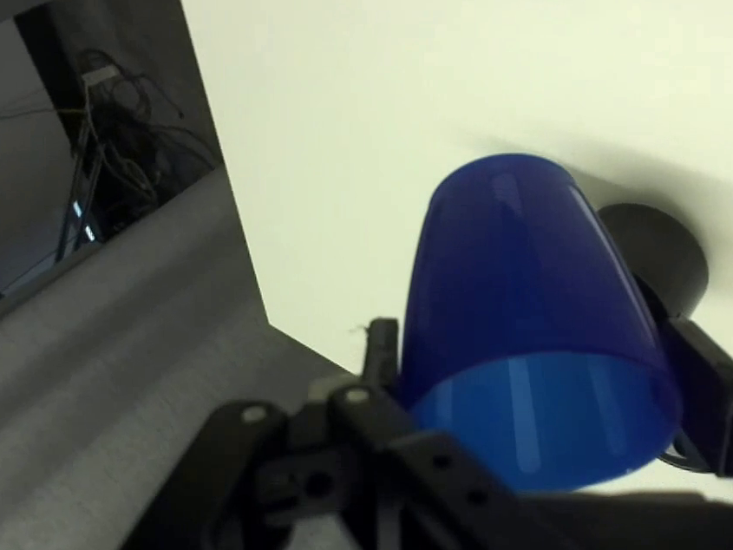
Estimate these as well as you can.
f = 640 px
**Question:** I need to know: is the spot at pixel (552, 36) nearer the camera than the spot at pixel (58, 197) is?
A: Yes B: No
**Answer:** A: Yes

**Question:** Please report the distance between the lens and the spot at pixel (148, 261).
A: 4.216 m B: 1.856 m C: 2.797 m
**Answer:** B: 1.856 m

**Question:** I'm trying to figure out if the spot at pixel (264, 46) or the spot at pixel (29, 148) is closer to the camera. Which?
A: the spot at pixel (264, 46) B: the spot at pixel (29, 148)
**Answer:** A: the spot at pixel (264, 46)

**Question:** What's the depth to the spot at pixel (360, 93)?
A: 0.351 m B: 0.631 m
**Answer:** B: 0.631 m

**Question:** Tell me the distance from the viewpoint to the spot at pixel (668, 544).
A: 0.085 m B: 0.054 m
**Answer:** A: 0.085 m

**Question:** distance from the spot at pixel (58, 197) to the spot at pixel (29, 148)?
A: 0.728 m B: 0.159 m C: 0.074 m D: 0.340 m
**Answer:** D: 0.340 m

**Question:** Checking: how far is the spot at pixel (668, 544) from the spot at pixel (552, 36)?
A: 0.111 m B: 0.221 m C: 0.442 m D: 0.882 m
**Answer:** C: 0.442 m

